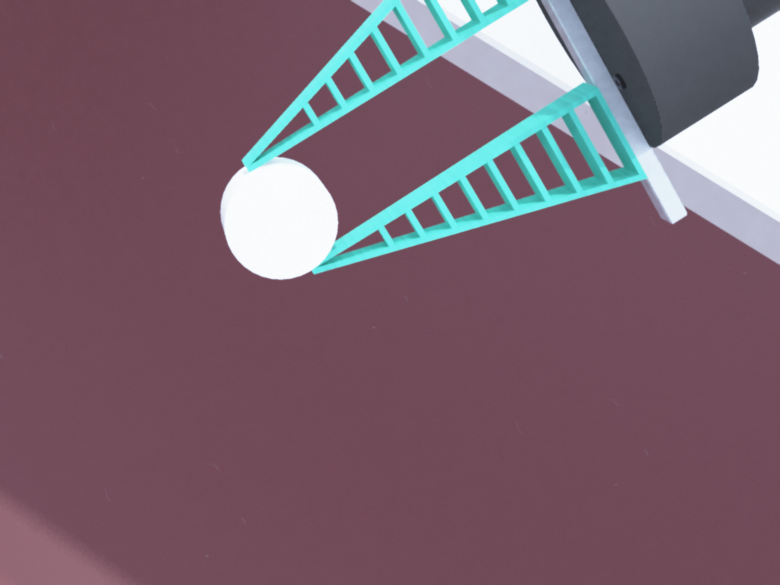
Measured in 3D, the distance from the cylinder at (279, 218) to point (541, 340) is 850 mm.
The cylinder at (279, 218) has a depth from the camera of 440 mm.
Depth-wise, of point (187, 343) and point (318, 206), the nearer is point (318, 206).
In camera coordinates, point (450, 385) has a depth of 1245 mm.
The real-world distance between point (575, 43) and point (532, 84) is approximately 191 mm.
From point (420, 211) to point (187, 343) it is 231 mm.
